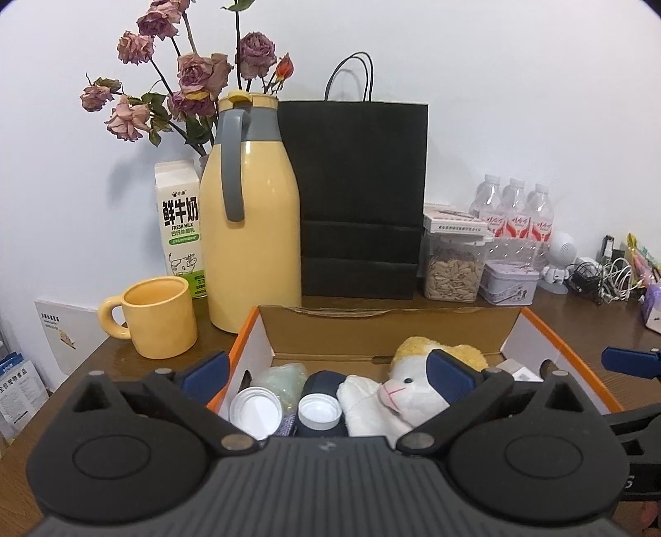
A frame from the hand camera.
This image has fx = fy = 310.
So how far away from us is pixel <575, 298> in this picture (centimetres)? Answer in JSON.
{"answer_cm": 52}

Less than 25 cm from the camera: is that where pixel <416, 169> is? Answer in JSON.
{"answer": false}

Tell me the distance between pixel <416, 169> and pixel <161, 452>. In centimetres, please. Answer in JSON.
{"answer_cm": 48}

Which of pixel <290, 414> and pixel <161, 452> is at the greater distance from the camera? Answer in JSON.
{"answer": "pixel <290, 414>"}

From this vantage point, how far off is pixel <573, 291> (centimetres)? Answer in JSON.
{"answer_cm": 55}

